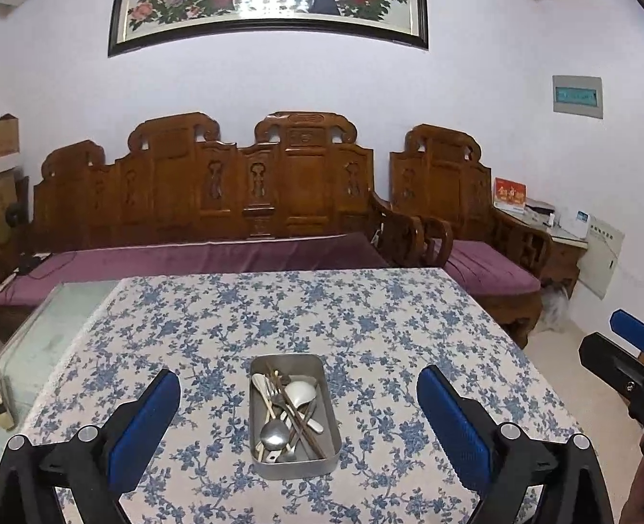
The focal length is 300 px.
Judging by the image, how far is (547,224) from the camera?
1509 millimetres

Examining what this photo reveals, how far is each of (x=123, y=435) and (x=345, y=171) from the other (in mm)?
1539

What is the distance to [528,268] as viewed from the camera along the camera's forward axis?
1308 mm

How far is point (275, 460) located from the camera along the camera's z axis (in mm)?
340

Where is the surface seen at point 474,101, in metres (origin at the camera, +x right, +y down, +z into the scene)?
(0.957, -1.009, 1.460)

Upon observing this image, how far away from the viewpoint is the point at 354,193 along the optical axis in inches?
59.96

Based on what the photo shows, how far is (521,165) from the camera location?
161.5 centimetres

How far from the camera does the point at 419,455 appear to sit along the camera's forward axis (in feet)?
1.188

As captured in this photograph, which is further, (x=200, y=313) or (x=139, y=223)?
(x=139, y=223)

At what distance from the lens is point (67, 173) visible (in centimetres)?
121.6

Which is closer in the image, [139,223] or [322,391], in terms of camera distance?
[322,391]

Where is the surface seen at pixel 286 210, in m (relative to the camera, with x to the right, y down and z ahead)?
(-0.176, -0.262, 1.486)

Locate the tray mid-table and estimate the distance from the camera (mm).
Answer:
(203, 326), 624 mm

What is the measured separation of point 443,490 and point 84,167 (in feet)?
6.608

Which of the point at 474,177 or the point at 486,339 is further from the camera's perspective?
the point at 474,177

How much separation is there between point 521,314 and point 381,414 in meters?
1.172

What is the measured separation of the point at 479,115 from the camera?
149.5 cm

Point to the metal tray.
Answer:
(295,464)

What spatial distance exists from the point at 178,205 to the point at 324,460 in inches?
55.94
